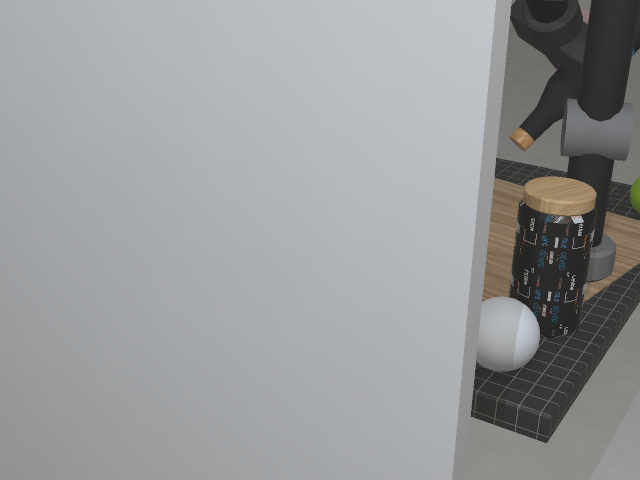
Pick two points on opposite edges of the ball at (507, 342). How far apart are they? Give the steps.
Physical span ≈ 6.4 cm
Endpoints: (505, 371), (512, 298)
Span in the image = √((512 − 505)² + (371 − 298)²) = 73 px
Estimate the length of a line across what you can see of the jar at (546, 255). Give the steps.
Physical span ≈ 6.8 cm
Endpoints: (514, 251), (589, 262)
Span in the image = √((589 − 514)² + (262 − 251)²) = 76 px
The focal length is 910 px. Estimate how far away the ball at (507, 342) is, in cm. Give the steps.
Distance = focal length × physical span / span in the image = 910 × 6.4 / 73 = 79.8 cm
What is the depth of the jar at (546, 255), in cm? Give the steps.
Distance = focal length × physical span / span in the image = 910 × 6.8 / 76 = 81.4 cm
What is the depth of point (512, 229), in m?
1.100
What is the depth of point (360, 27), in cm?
45.6
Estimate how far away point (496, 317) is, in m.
0.785
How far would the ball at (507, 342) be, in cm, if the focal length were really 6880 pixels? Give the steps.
Distance = focal length × physical span / span in the image = 6880 × 6.4 / 73 = 603.2 cm
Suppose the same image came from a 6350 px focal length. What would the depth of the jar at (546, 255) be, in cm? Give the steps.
Distance = focal length × physical span / span in the image = 6350 × 6.8 / 76 = 568.2 cm
